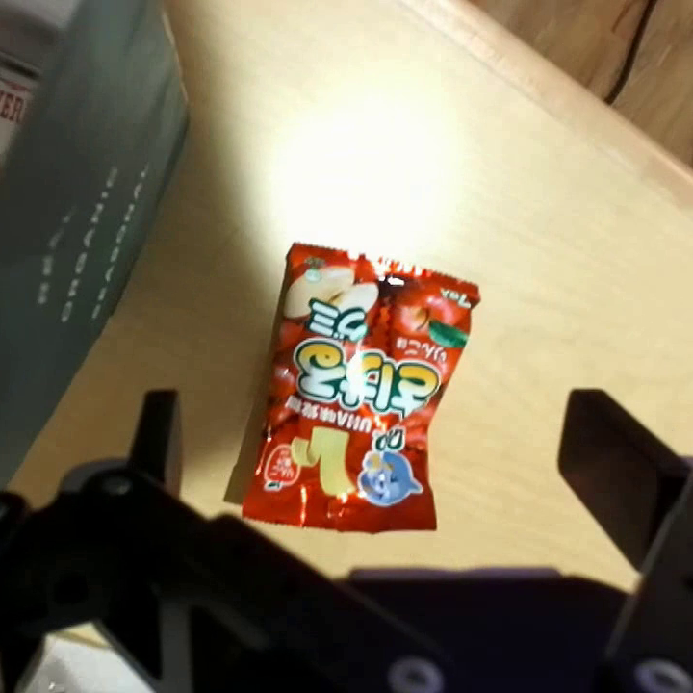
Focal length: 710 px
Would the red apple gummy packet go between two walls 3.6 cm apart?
No
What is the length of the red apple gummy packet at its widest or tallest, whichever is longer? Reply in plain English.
The actual length of the red apple gummy packet is close to 14.2 cm.
